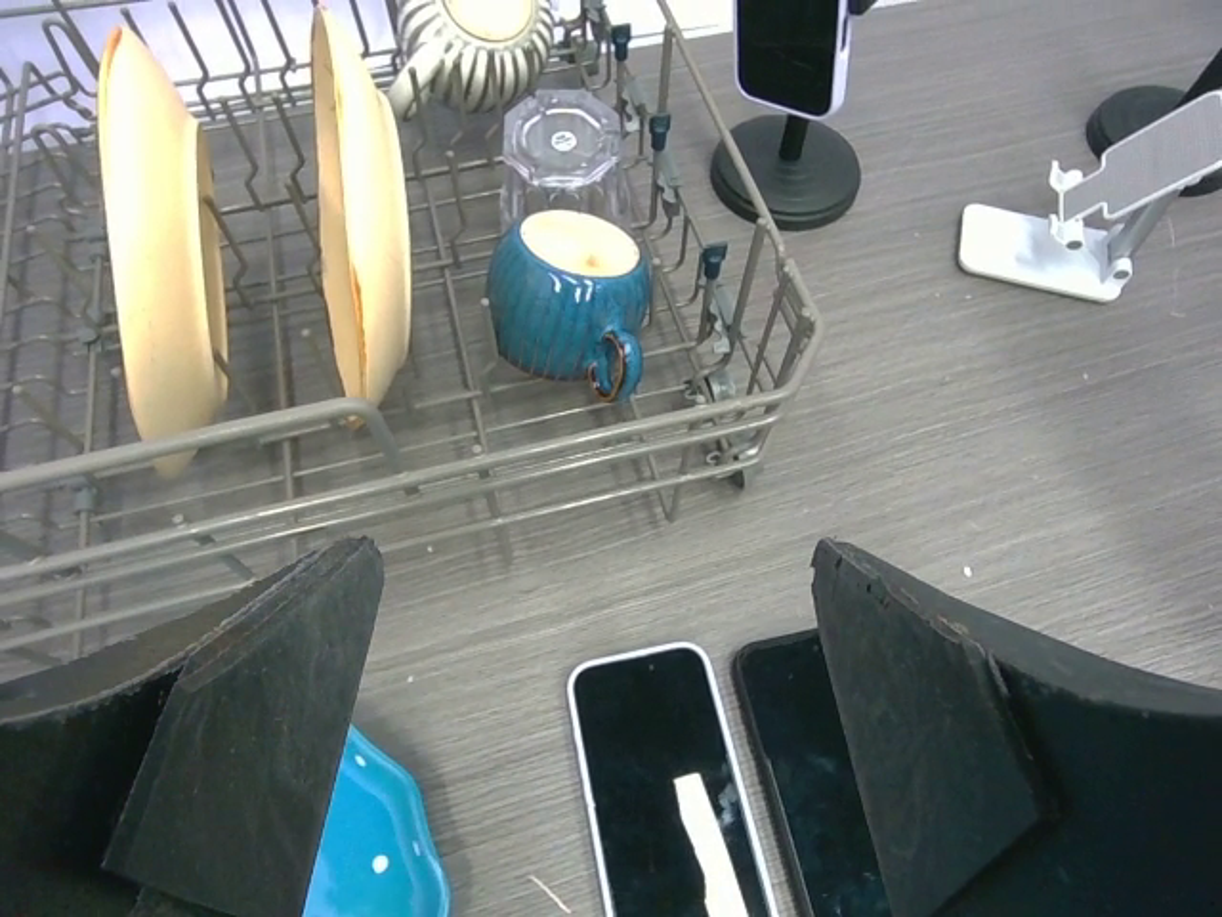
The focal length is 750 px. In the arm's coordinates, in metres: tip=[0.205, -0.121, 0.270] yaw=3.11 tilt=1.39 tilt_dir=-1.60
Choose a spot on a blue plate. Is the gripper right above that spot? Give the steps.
Blue plate: at (373, 853)
Where the gripper would land: (601, 749)
Error right in the image ≈ -0.106 m
Error up in the image ≈ -0.045 m
Image right, in the arm's axes = (cos(yaw), sin(yaw)) = (cos(3.11), sin(3.11)) = (-1.000, 0.032)
Image up, in the arm's axes = (-sin(yaw), cos(yaw)) = (-0.032, -1.000)
Move = error right · image right + error up · image up = -0.106 · (-1.000, 0.032) + (-0.045) · (-0.032, -1.000) = (0.107, 0.042) m
Goal = tip + move = (0.205, -0.121) + (0.107, 0.042) = (0.312, -0.079) m
Distance to move = √(0.107² + 0.042²) = 0.115 m
Lined up (within 0.02 m)? 0.115 ≥ 0.02, so no
